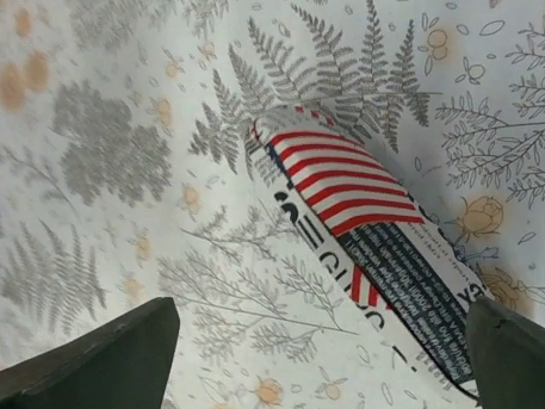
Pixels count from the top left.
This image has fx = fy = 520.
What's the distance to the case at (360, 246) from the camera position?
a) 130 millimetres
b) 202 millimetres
b) 202 millimetres
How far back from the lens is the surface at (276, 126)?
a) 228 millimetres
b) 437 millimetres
a) 228 millimetres
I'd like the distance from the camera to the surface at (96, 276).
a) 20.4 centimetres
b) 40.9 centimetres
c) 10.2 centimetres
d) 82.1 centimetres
b) 40.9 centimetres
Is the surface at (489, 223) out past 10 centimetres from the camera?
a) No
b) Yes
b) Yes
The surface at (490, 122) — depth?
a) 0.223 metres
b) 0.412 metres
a) 0.223 metres
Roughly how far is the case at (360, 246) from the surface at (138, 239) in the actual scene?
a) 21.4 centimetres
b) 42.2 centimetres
a) 21.4 centimetres
